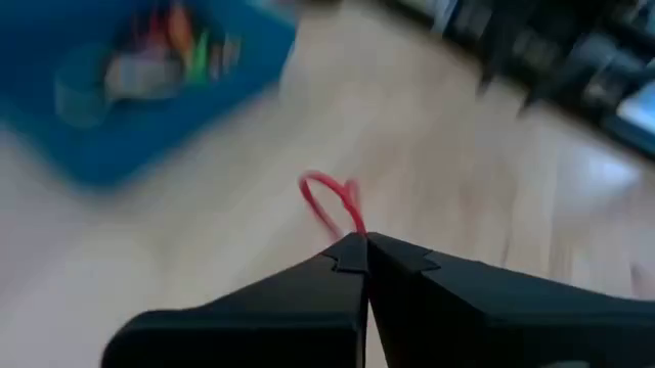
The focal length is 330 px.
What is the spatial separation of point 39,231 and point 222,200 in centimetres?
11.4

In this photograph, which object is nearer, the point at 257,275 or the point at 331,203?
the point at 257,275

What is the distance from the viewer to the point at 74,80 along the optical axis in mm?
276

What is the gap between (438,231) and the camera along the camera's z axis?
29.3 centimetres

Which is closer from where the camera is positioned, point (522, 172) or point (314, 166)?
point (314, 166)

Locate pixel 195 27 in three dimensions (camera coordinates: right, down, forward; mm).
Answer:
(-131, -157, 320)

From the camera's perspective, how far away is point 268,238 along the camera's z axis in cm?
24.8

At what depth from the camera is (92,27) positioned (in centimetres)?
31.1

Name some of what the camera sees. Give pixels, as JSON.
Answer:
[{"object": "red rubber band", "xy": [333, 196]}]

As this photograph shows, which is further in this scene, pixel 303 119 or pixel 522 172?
pixel 522 172

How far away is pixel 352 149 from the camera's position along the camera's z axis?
32.0 centimetres

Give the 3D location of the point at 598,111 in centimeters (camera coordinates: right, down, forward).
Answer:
(39.3, -11.2, 48.0)

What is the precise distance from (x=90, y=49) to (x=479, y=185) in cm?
39.2

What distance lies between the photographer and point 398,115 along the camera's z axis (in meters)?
0.370

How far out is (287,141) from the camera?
30.4cm

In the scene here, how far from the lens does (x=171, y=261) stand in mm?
221

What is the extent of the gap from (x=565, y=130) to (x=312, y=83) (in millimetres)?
355

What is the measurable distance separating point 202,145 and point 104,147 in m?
0.071
